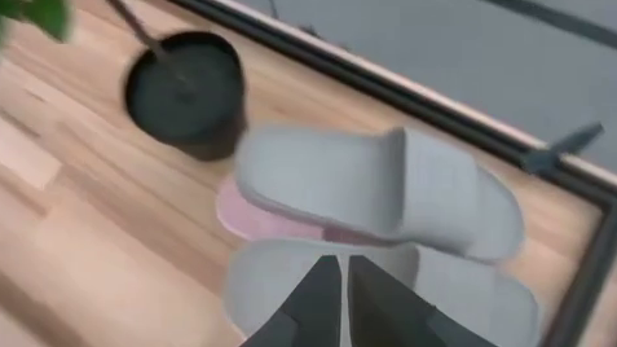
side-to-side offset of the top grey slide at 393,187 from fingertips
(A) 6.1cm to the left
(B) 6.1cm to the right
(B) 6.1cm to the right
fingers to the broad strap how far
(A) 25.1cm
(B) 13.7cm
(C) 45.8cm
(A) 25.1cm
Determine the axial distance between the fingertips and the top grey slide at 393,187.
(A) 39.5cm
(B) 23.6cm
(B) 23.6cm
